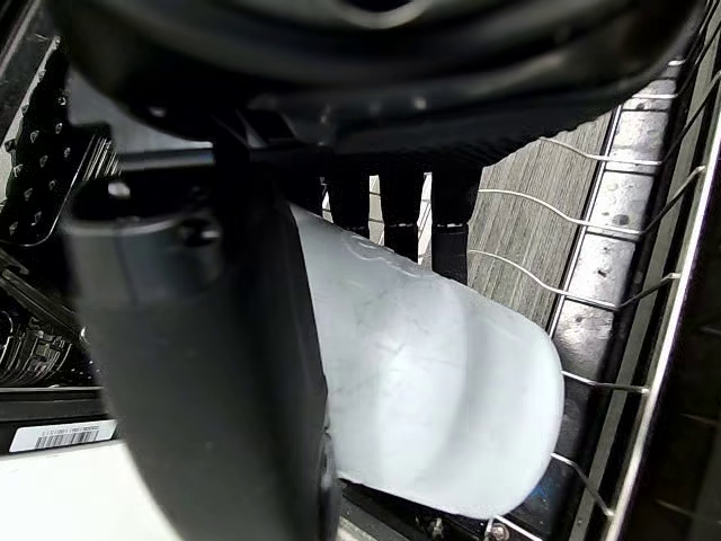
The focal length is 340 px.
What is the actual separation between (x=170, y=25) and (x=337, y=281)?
59mm

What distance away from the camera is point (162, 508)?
60mm

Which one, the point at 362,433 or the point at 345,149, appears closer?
the point at 345,149

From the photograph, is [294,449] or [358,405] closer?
[294,449]

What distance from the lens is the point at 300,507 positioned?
6.5cm

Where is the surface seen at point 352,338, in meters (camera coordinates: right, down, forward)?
(-0.004, 0.016, 0.087)

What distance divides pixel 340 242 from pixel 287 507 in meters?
0.061

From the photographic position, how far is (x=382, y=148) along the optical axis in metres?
0.066

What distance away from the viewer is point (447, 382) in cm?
9.6

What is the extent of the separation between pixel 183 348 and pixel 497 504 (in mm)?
108

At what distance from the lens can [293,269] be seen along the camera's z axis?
0.223 feet

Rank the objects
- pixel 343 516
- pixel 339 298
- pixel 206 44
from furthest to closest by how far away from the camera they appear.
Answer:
pixel 343 516 → pixel 339 298 → pixel 206 44

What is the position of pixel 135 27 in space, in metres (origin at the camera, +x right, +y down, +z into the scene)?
(-0.028, -0.030, 0.041)

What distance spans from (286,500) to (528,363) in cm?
8.2

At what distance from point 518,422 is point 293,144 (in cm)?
10.1

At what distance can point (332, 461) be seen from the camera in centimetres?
8.8

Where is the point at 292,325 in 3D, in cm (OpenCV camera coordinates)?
(-1.4, 0.9, 6.4)

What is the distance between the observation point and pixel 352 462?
3.83 inches

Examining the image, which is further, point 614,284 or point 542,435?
point 614,284

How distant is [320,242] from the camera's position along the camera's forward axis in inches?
3.60

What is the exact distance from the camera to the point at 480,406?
0.101 metres

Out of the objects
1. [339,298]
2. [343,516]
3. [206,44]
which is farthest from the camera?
[343,516]
